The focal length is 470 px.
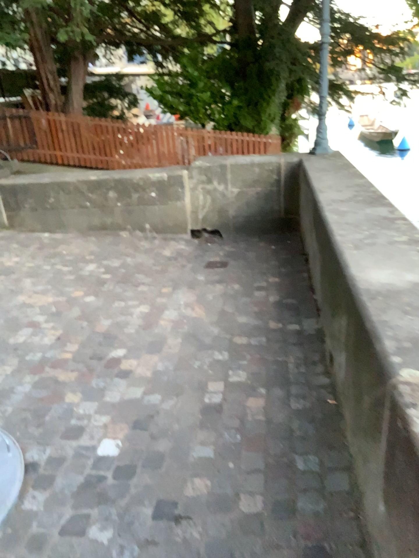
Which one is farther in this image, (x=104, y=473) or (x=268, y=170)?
(x=268, y=170)

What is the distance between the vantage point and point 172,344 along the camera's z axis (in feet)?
9.51

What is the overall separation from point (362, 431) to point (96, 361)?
63.9 inches

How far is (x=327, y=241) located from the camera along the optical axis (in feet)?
7.72

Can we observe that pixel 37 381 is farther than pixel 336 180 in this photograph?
No

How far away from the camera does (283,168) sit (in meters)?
4.95

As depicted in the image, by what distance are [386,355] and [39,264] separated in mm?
3693

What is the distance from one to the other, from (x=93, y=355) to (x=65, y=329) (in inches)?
17.7

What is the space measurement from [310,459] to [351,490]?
0.21m

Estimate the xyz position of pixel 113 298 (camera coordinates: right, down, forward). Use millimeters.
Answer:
(-727, 197, 3596)

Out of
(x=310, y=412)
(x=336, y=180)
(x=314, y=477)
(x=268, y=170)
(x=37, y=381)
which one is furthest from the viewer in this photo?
(x=268, y=170)

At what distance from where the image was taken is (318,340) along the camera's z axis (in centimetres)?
285

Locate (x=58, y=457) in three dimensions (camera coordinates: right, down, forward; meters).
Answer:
(-0.64, 0.79, 2.00)

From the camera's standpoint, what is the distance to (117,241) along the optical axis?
4988 mm

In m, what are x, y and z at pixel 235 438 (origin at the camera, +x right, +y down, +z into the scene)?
(0.12, 0.72, 2.05)

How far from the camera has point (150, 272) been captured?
4.09 metres

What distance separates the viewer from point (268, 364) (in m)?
2.61

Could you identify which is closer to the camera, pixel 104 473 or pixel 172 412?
pixel 104 473

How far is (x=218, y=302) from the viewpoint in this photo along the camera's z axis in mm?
3430

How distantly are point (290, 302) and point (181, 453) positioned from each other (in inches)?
64.7

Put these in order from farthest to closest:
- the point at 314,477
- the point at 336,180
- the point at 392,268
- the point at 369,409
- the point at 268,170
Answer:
the point at 268,170 > the point at 336,180 > the point at 392,268 > the point at 314,477 > the point at 369,409

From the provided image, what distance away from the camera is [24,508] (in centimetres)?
175

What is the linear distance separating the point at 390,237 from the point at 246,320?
3.83 ft
